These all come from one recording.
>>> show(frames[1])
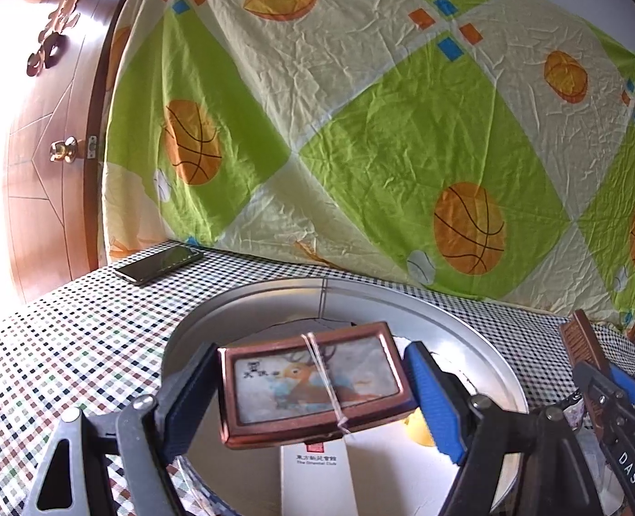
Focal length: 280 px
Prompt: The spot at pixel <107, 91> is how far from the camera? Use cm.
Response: 41.7 cm

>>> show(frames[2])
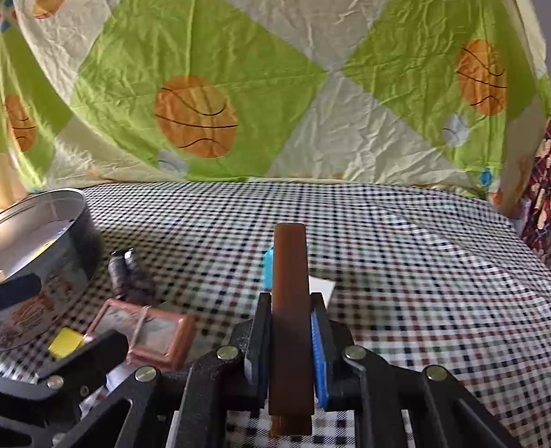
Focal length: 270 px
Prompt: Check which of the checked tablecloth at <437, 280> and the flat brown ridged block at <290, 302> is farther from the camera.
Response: The checked tablecloth

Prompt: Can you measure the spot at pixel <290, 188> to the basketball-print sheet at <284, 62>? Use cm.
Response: 22.6 cm

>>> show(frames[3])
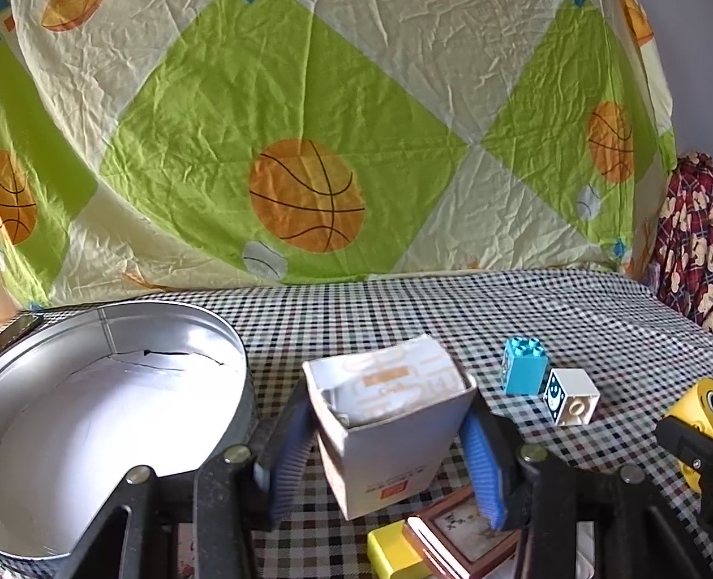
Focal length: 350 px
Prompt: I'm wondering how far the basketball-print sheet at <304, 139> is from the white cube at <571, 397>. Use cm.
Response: 41.1 cm

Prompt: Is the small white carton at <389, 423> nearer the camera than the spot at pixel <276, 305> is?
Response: Yes

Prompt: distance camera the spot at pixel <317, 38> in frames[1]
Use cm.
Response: 36.1 cm

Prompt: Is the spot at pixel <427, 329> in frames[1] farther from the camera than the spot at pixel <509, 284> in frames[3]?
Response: No

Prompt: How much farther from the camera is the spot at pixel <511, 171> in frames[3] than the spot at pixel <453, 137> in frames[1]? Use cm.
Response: 9.8 cm

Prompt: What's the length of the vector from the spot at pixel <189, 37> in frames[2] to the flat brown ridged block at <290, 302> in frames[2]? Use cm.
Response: 46.2 cm

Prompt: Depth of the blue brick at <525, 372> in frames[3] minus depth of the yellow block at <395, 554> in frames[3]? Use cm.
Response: 13.8 cm

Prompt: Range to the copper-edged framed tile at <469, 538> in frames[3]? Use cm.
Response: 10.9 cm

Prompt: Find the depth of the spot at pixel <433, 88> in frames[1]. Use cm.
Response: 36.3 cm

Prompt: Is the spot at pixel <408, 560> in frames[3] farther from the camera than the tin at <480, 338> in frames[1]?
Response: No

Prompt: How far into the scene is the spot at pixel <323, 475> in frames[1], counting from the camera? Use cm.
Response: 12.1 cm

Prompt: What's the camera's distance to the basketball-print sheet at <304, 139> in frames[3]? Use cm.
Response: 41.6 cm

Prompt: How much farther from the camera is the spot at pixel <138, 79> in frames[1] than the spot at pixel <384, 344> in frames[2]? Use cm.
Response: 21.9 cm

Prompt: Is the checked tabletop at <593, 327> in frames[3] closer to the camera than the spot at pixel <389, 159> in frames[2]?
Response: Yes

